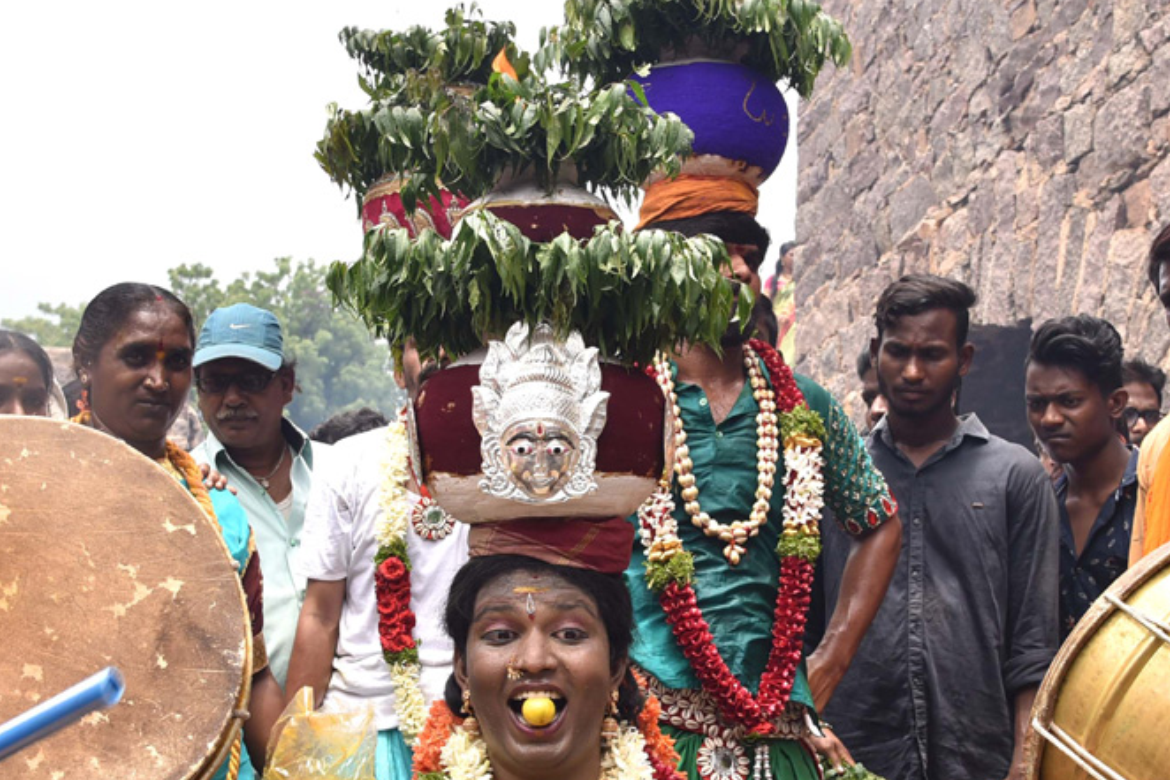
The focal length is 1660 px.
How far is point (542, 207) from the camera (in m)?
3.266
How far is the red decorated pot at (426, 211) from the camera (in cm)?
367.2
